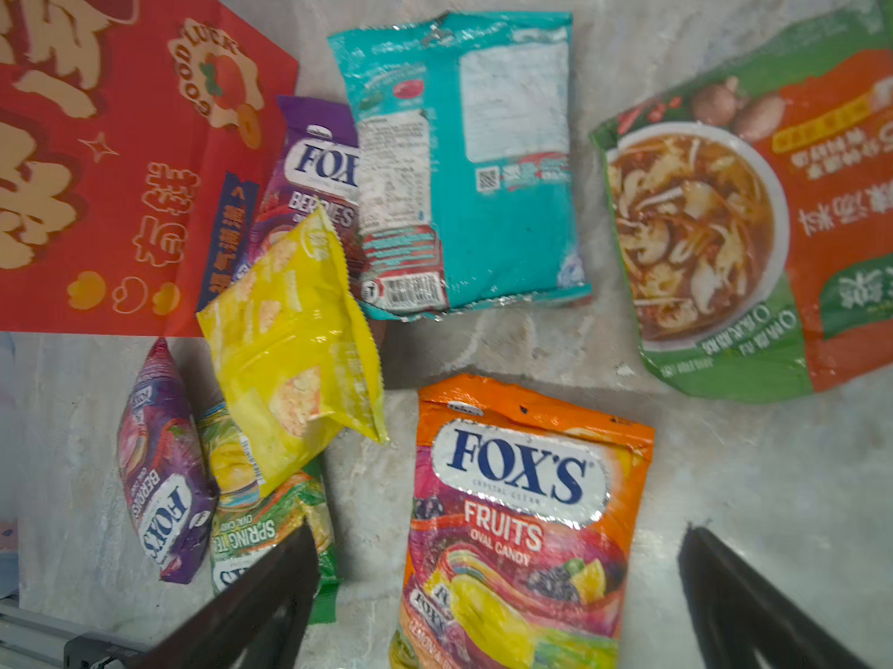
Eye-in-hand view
Sliding the orange-green soup packet at <806, 221> toward the loose teal packet at <475, 173>? Push it left or right, as the camera sees it? Return JSON. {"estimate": "left"}
A bar sliding in from the left side of the image would reach which one last, the loose teal packet at <475, 173> or the orange-green soup packet at <806, 221>? Return JSON. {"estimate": "the orange-green soup packet"}
